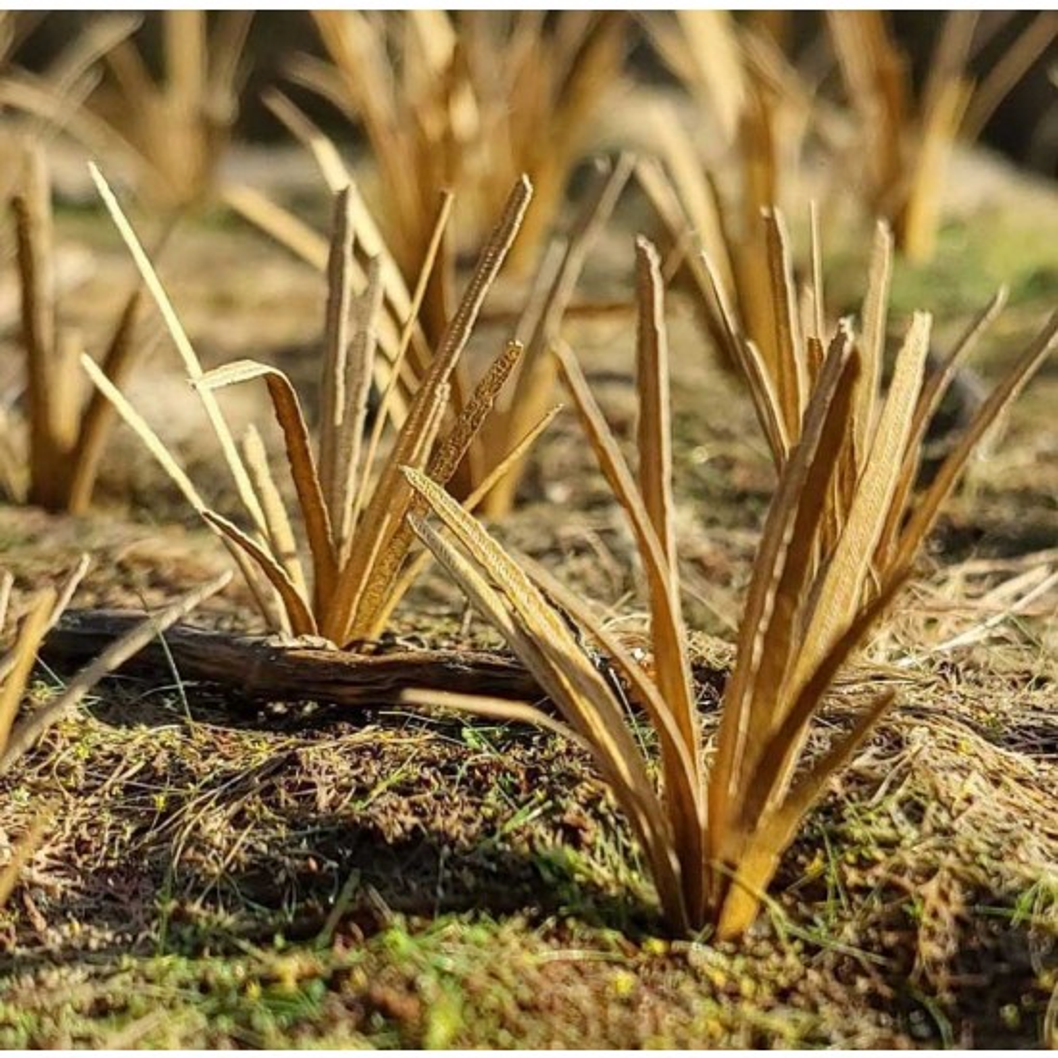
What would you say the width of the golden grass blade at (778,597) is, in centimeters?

Something like 0.3 cm.

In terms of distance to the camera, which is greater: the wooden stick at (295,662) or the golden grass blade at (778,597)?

The wooden stick, by depth.

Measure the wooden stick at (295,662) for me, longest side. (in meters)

My estimate is 0.051 m.

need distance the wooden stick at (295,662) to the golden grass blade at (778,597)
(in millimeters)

approx 43 mm

